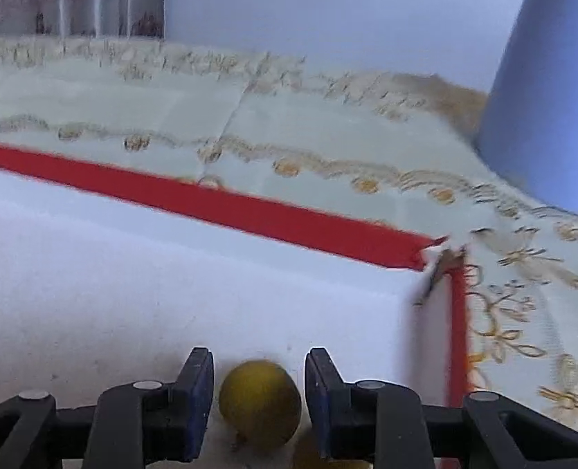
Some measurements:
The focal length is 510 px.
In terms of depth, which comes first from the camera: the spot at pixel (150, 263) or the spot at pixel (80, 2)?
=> spot at pixel (150, 263)
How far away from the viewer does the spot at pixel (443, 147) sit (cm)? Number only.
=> 40.4
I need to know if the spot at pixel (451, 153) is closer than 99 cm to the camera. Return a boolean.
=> True
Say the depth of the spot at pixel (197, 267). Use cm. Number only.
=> 24.0
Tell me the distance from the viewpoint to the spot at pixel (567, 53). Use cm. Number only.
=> 31.7
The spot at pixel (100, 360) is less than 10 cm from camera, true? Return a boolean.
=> False
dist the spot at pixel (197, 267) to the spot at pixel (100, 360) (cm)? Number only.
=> 6.8
